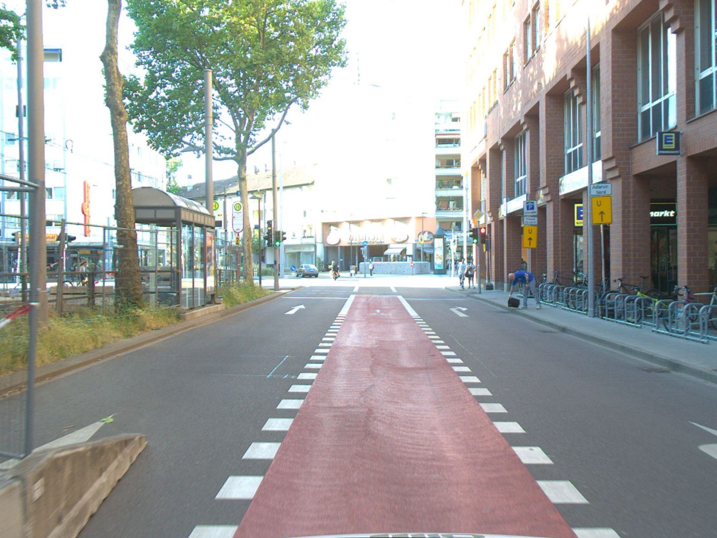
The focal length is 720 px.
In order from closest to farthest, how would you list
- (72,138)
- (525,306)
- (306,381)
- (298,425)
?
(298,425)
(306,381)
(525,306)
(72,138)

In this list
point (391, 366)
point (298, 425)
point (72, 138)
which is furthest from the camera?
point (72, 138)

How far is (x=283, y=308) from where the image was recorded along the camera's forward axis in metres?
24.7

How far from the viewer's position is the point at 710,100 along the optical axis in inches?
607

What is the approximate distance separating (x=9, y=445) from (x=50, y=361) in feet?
15.7

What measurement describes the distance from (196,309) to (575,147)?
1448 centimetres

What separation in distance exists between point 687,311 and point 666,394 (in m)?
5.98

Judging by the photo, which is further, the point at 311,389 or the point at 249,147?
the point at 249,147

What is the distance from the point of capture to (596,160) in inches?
909

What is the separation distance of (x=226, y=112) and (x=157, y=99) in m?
4.63

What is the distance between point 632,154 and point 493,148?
20.6 metres

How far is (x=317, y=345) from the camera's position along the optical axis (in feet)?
44.5

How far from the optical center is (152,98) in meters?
33.6

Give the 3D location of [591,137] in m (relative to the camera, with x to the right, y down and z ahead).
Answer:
(7.61, -4.08, 23.32)

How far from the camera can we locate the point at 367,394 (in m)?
8.55

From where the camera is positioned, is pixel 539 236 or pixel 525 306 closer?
pixel 525 306

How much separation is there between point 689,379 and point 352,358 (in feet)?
16.7

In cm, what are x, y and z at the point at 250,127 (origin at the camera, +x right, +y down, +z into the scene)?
(-500, -623, 3373)

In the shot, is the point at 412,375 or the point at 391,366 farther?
the point at 391,366

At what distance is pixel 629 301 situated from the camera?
57.2ft

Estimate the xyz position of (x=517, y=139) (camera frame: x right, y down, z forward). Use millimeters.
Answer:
(8044, -6234, 36327)

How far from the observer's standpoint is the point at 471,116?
47.6 m

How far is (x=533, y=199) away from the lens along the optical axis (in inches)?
1251
